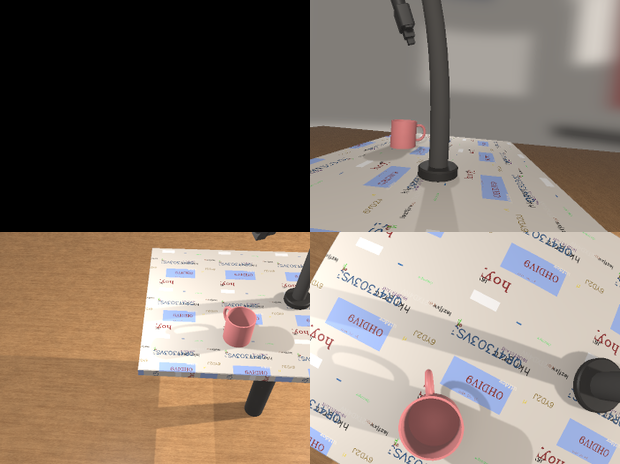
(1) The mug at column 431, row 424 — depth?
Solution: 51.7 centimeters.
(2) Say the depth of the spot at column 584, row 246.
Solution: 56.4 centimeters.
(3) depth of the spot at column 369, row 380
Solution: 52.3 centimeters.
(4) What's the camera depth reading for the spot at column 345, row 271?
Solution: 53.9 centimeters.
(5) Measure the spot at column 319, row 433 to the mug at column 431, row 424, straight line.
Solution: 18.9 centimeters.
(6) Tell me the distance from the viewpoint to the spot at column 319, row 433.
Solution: 51.0 centimeters.
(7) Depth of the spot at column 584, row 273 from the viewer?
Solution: 55.9 centimeters.
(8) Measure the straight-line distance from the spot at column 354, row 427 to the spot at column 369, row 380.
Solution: 8.1 centimeters.
